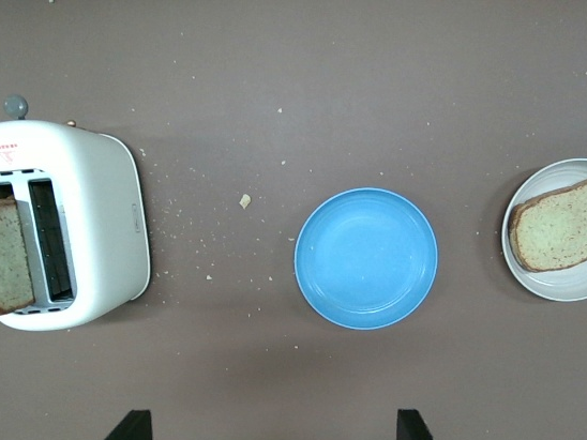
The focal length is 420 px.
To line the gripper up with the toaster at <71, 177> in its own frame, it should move 22.6 centimeters to the left and 12.6 centimeters up.
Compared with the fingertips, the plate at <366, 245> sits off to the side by 10.0 centimeters to the right.
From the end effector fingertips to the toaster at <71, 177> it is 37.2 centimeters.
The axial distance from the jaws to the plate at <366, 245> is 43.0 centimeters.
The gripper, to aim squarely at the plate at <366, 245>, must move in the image up.
